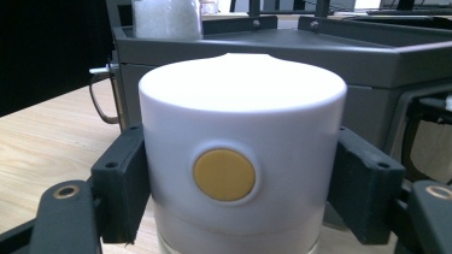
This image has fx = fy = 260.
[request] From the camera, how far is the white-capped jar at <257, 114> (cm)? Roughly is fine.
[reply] about 6 centimetres
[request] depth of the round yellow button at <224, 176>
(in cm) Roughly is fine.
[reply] about 6 centimetres
